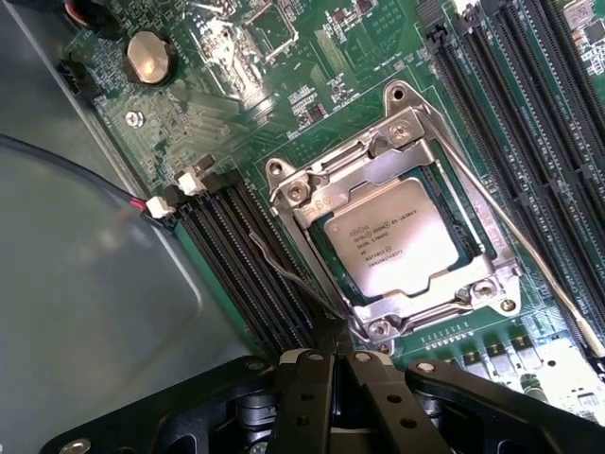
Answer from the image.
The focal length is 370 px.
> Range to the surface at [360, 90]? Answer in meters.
0.14
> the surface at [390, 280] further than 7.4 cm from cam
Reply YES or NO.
YES
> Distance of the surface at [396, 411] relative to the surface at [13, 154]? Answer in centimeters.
15
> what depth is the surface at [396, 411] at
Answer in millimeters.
80
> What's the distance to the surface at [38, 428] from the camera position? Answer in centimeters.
10
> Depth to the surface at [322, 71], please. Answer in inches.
6
